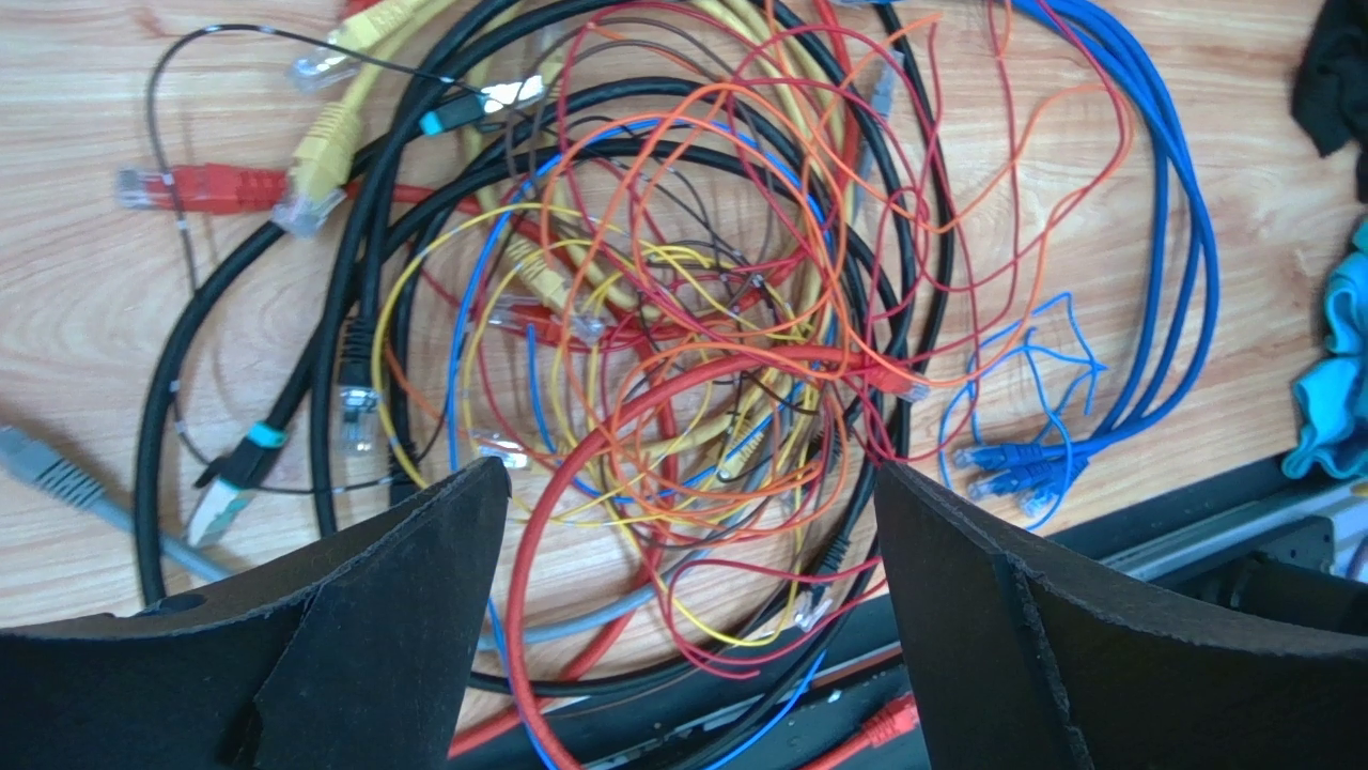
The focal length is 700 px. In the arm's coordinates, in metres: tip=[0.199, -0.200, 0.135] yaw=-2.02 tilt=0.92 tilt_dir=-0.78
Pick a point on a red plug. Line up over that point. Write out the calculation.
Red plug: at (210, 188)
Going straight down, the gripper lands at: (580, 440)
Error right in the image ≈ -0.109 m
Error up in the image ≈ 0.077 m
Image right, in the arm's axes = (cos(yaw), sin(yaw)) = (cos(-2.02), sin(-2.02)) = (-0.434, -0.901)
Image up, in the arm's axes = (-sin(yaw), cos(yaw)) = (0.901, -0.434)
Move = error right * image right + error up * image up = -0.109 * (-0.434, -0.901) + 0.077 * (0.901, -0.434) = (0.117, 0.065) m
Target = tip + move = (0.199, -0.200) + (0.117, 0.065) = (0.316, -0.135) m
Distance to move = sqrt(0.117^2 + 0.065^2) = 0.134 m
Lined up already (within 0.02 m)? 0.134 >= 0.02, so no
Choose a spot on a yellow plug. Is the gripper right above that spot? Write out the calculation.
Yellow plug: at (322, 162)
Going straight down, the gripper lands at: (580, 440)
Error right in the image ≈ -0.079 m
Error up in the image ≈ 0.085 m
Image right, in the arm's axes = (cos(yaw), sin(yaw)) = (cos(-2.02), sin(-2.02)) = (-0.434, -0.901)
Image up, in the arm's axes = (-sin(yaw), cos(yaw)) = (0.901, -0.434)
Move = error right * image right + error up * image up = -0.079 * (-0.434, -0.901) + 0.085 * (0.901, -0.434) = (0.111, 0.034) m
Target = tip + move = (0.199, -0.200) + (0.111, 0.034) = (0.310, -0.166) m
Distance to move = sqrt(0.111^2 + 0.034^2) = 0.116 m
Lined up (within 0.02 m)? 0.116 >= 0.02, so no
